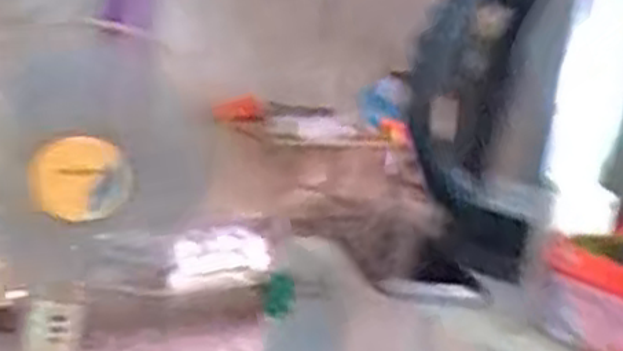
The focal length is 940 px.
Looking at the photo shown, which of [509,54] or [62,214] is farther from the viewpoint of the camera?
[62,214]

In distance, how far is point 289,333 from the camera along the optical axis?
0.720 m

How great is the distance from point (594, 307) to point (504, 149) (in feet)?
0.736

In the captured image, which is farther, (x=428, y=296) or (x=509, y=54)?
(x=509, y=54)

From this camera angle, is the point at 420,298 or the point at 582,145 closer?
the point at 420,298

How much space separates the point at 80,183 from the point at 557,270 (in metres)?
0.938

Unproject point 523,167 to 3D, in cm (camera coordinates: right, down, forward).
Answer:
(15.6, -0.6, 68.6)

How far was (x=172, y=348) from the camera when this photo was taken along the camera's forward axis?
9.209 feet

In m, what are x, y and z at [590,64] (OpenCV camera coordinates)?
(0.196, -0.078, 0.645)

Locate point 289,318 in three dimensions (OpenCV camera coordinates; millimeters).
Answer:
(-16, 106, 706)

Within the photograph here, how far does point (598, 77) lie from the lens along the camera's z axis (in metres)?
0.644

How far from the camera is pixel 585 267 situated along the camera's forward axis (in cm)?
51.7

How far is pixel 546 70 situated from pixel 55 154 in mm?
841

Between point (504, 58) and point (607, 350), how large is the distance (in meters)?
0.255

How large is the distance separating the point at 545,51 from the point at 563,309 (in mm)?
210

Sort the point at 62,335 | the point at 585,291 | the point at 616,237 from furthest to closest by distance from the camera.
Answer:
the point at 62,335, the point at 616,237, the point at 585,291

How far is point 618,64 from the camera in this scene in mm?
639

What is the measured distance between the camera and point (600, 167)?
663mm

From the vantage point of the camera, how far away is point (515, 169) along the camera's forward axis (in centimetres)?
69.0

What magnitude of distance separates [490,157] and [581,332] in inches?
9.23

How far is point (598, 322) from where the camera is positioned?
19.41 inches

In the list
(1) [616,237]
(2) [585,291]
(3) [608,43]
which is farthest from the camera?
(3) [608,43]

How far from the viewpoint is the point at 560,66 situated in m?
0.648
